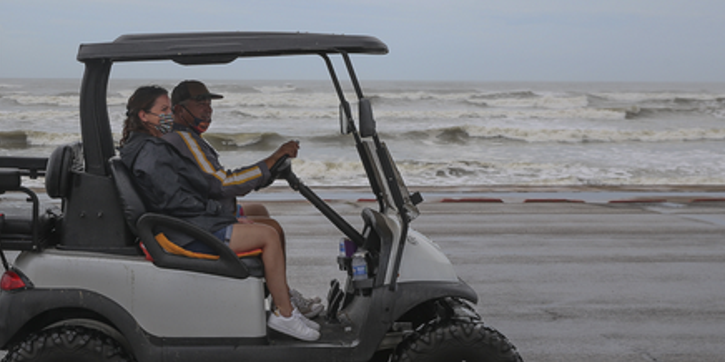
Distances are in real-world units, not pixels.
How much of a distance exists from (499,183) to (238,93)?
5647 centimetres

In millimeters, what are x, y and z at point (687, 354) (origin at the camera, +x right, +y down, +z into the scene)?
(2233, 1196, 6978)

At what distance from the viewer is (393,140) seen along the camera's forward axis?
4287 cm

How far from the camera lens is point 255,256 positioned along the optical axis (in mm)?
4625

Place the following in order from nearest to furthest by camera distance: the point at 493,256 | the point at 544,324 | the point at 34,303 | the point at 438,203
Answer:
the point at 34,303 → the point at 544,324 → the point at 493,256 → the point at 438,203

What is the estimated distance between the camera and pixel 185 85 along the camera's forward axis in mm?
4720

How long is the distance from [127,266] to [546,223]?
1015 centimetres

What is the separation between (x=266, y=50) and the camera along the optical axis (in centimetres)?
447

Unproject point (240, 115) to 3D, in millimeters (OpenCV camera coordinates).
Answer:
(-6883, -3700, 56095)

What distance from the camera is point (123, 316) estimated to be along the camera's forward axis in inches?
176

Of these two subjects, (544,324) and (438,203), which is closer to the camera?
(544,324)

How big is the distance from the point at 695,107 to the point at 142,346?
2816 inches

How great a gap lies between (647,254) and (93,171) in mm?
8216

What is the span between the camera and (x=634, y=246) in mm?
11978

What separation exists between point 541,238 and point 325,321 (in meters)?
7.85

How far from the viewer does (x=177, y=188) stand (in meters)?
4.55

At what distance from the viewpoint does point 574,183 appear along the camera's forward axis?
78.6 ft

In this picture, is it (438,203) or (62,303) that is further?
(438,203)

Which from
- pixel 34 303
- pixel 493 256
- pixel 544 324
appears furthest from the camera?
pixel 493 256

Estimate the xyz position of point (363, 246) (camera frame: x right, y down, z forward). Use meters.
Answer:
(0.00, 0.33, 5.04)

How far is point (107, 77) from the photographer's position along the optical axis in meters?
4.58

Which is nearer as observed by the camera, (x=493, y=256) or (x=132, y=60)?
(x=132, y=60)

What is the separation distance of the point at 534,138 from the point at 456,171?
20363 millimetres
